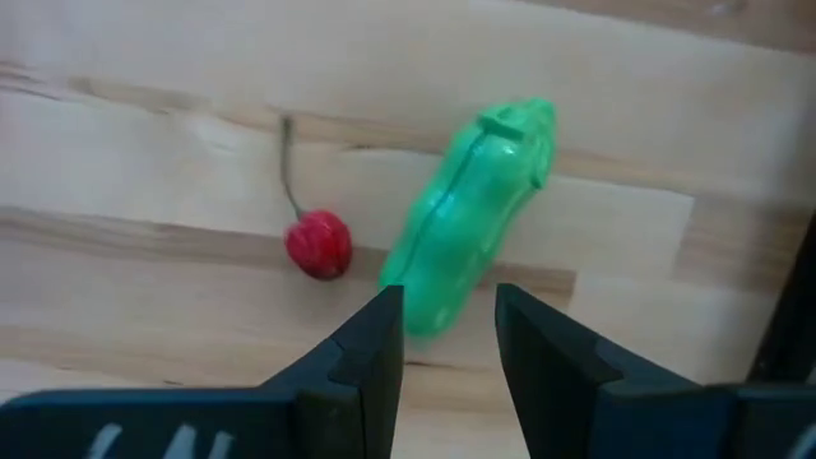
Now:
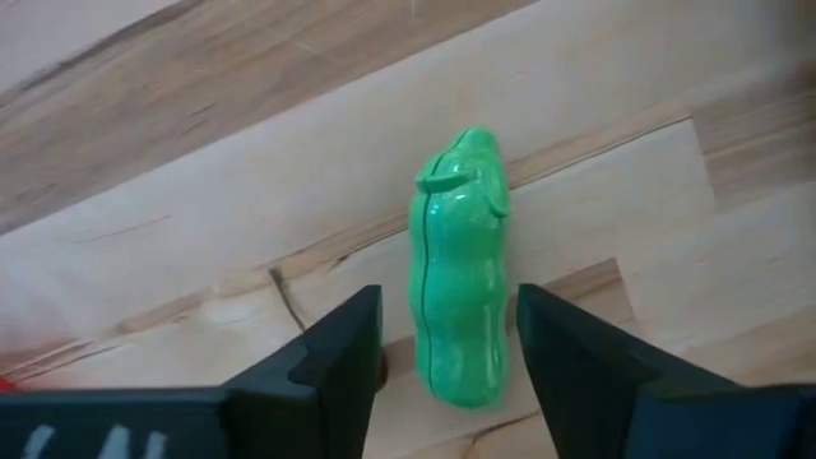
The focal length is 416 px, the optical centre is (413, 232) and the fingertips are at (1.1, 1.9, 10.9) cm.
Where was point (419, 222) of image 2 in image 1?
[459, 154]
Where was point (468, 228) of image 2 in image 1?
[501, 183]
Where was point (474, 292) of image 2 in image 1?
[470, 244]
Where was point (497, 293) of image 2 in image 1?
[487, 255]
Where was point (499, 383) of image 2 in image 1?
[443, 326]
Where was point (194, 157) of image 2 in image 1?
out of view
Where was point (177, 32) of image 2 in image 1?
out of view
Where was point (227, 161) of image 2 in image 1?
out of view
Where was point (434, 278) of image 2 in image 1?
[445, 213]
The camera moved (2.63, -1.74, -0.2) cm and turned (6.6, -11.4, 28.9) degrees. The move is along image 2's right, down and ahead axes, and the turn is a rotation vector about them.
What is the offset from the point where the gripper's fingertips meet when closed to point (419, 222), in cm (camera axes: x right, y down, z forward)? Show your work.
Same point in image 1: (459, 154)
Lens distortion: small
With the camera's turn undone = (459, 154) rotated by (-6.6, 11.4, -28.9) degrees = (508, 166)
Shift in x = 508 - 419 = 89 px
Pixels from centre = 508 - 413 = 95 px
Depth = (focal length * move right - pixels from centre * move ahead) / shift = (416 * 2.63 - 95 * (-0.2)) / 89 = (1094.08 - (-19)) / 89 = 1113.08 / 89 = 12.5 cm
Right of the camera = (x - centre x) * depth / focal length = (419 - 413) * 12.5 / 416 = 0.2 cm
Down from the camera = (y - centre y) * depth / focal length = (222 - 232) * 12.5 / 416 = -0.3 cm
Offset = (right, down, depth) - fingertips = (0.2, -0.3, 12.5) - (1.1, 1.9, 10.9) = (-0.9, -2.2, 1.6) cm
Between the fingers? no
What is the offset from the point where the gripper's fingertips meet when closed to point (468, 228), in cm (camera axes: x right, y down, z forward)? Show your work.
Same point in image 1: (501, 183)
Lens distortion: small
With the camera's turn undone = (501, 183) rotated by (-6.6, 11.4, -28.9) degrees = (562, 169)
Shift in x = 562 - 468 = 94 px
Pixels from centre = 562 - 413 = 149 px
Depth = (focal length * move right - pixels from centre * move ahead) / shift = (416 * 2.63 - 149 * (-0.2)) / 94 = (1094.08 - (-29.8)) / 94 = 1123.88 / 94 = 12.0 cm
Right of the camera = (x - centre x) * depth / focal length = (468 - 413) * 12.0 / 416 = 1.6 cm
Down from the camera = (y - centre y) * depth / focal length = (228 - 232) * 12.0 / 416 = -0.1 cm
Offset = (right, down, depth) - fingertips = (1.6, -0.1, 12.0) - (1.1, 1.9, 10.9) = (0.5, -2.0, 1.1) cm
Between the fingers? no
